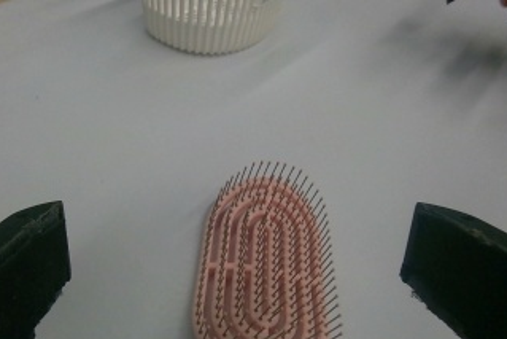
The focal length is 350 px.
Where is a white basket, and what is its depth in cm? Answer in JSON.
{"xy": [205, 27], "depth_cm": 30.4}
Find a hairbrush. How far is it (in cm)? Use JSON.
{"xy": [267, 315], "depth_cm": 18.0}
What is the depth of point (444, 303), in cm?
7.8
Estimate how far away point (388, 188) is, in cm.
25.7
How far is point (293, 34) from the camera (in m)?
0.378
